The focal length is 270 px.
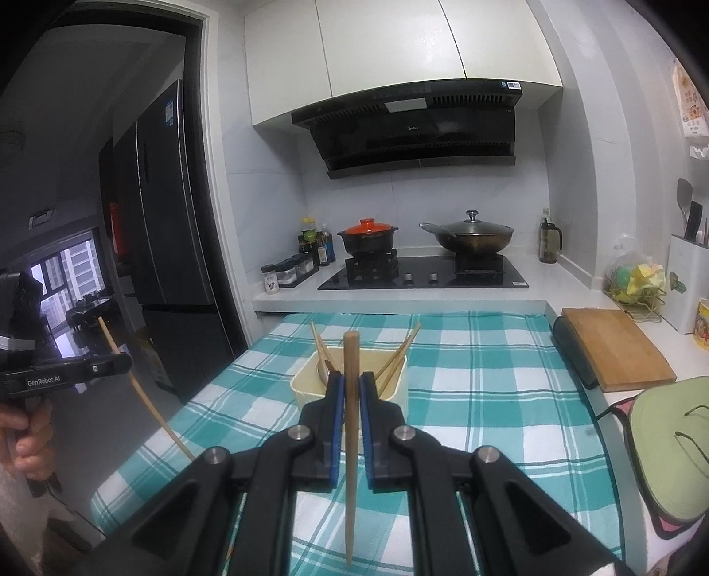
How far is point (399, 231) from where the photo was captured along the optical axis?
4.233ft

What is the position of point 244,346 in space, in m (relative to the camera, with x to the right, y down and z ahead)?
(-0.419, 0.160, 1.027)

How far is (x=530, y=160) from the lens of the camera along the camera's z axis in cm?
91.5

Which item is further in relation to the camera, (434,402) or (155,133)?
(155,133)

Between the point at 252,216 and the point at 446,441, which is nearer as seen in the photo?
the point at 446,441

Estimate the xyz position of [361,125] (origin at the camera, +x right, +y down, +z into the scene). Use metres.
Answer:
(0.048, -0.749, 0.949)

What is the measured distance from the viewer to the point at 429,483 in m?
0.059

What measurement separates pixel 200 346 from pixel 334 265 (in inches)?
30.53

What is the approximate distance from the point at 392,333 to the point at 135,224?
4.620 feet

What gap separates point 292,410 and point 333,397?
44.6 centimetres

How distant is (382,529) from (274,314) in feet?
2.826

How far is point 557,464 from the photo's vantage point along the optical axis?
0.867 ft

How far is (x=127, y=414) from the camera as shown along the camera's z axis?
1.587 metres

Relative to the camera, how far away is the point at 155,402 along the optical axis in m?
1.662

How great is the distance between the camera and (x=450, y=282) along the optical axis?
2.840 feet

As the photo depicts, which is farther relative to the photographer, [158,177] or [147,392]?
[147,392]

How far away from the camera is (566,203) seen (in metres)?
0.775

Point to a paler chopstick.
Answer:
[351, 443]
